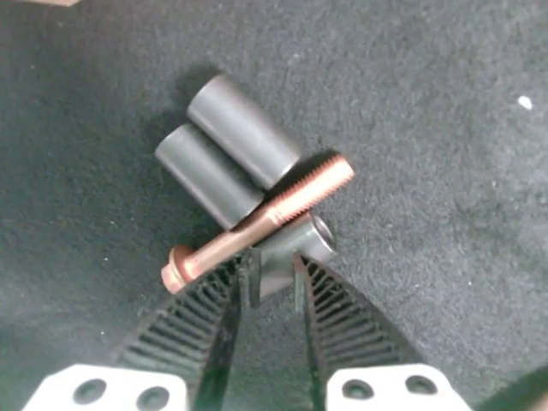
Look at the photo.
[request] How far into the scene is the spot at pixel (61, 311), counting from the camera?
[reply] 7.5in.
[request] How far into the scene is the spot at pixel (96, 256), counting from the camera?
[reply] 6.8in.
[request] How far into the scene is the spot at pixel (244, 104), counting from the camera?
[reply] 5.3in.
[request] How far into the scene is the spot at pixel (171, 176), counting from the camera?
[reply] 5.9in.
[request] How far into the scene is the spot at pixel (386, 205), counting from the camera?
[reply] 5.7in.
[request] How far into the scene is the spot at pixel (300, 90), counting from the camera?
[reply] 5.4in.
